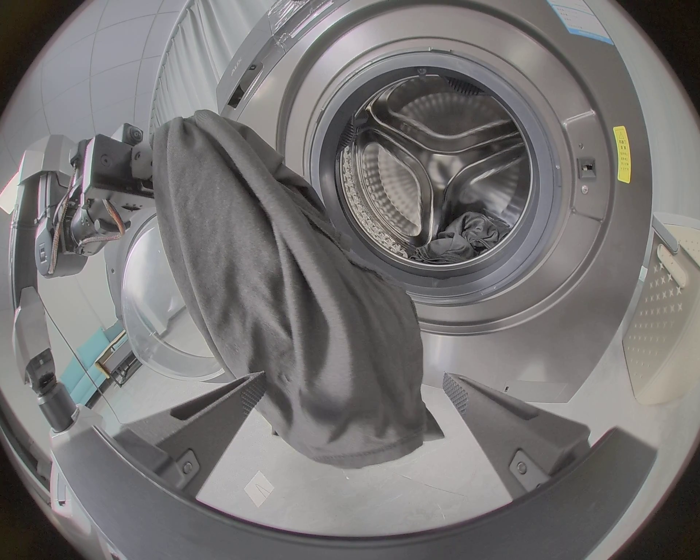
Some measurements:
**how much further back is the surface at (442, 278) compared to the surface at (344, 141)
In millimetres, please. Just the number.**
46

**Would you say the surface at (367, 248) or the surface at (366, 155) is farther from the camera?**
surface at (366, 155)

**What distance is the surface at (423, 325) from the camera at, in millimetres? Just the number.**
323

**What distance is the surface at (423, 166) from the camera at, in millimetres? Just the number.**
407

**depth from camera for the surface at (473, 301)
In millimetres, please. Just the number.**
242

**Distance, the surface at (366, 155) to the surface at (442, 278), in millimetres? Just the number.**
416

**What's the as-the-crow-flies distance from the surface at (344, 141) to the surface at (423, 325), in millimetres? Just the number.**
337

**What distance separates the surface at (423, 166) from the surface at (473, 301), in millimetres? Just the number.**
351

